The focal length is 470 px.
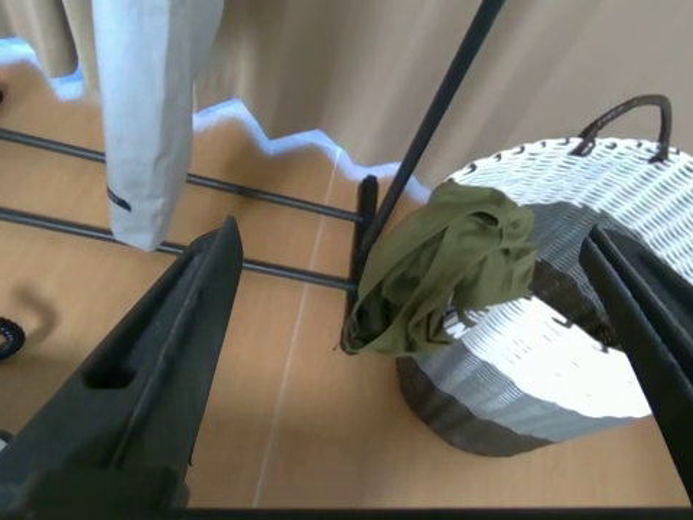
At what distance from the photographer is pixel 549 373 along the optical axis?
1.539ft

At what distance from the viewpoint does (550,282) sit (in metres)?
0.824

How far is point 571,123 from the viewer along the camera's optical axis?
3.025 feet

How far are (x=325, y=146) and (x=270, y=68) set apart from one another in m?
0.194

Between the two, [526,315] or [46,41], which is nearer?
[526,315]

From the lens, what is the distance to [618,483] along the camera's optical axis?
82.3 centimetres

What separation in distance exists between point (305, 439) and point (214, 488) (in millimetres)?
143

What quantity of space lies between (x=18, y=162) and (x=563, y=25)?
942mm

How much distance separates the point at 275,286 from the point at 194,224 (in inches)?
7.24

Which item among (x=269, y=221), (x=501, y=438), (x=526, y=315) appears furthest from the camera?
(x=269, y=221)

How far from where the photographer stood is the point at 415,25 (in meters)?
0.800

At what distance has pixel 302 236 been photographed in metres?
0.899

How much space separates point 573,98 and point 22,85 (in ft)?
3.382

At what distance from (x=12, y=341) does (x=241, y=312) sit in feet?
1.014

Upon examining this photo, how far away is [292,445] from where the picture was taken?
28.43 inches

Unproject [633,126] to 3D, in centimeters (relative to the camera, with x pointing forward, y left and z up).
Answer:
(65.4, -42.0, 19.5)

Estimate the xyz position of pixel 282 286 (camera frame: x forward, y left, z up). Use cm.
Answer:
(83.3, 10.9, -4.8)

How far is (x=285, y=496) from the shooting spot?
689 millimetres

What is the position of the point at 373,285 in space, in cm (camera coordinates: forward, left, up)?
(50.0, -3.0, -2.8)

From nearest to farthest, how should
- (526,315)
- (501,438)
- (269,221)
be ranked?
(526,315)
(501,438)
(269,221)

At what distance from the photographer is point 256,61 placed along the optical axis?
0.904m

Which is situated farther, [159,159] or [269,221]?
[269,221]

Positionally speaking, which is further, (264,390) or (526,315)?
(264,390)
